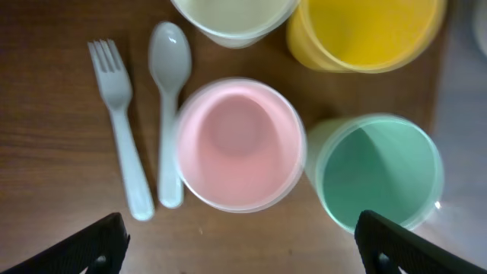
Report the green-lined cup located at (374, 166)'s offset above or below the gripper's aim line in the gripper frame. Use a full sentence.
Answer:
The up/down move of the end effector in its own frame that lines it up with the green-lined cup located at (374, 166) is 37 mm down.
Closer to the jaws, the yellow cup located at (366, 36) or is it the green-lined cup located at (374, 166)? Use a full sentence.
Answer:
Comparing the yellow cup located at (366, 36) with the green-lined cup located at (374, 166), the fingertips are nearer to the green-lined cup.
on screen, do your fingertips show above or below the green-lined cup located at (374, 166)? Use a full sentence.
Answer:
The fingertips appear below the green-lined cup located at (374, 166) in the 2D image.
